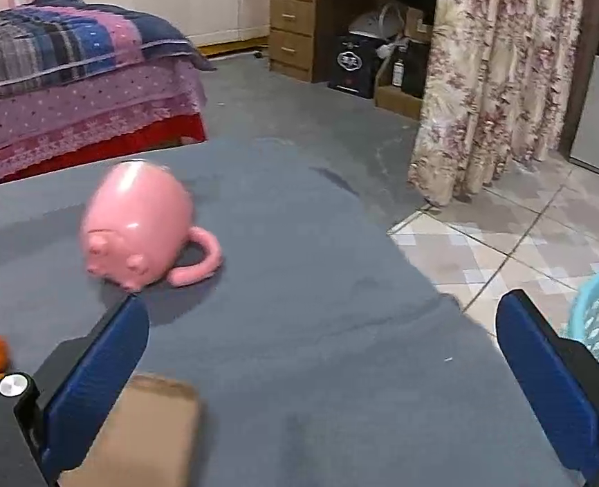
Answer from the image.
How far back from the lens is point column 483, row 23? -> It's roughly 88.0 cm from the lens.
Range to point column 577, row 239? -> It's about 116.0 cm away.
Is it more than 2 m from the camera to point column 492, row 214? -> no
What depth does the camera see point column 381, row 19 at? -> Around 192.2 cm.
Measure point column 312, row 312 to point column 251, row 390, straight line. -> Somewhere around 7.4 cm.
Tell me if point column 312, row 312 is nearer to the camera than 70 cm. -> yes
